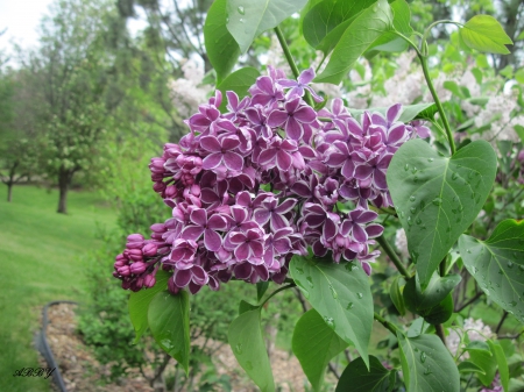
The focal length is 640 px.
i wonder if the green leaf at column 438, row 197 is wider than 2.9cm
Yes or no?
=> Yes
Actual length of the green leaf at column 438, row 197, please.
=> About 7.0cm
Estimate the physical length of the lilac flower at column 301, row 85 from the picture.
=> About 2.4cm
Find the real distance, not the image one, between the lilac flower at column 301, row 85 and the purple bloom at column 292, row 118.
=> About 2.0cm
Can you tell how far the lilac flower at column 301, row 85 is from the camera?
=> About 32.1cm
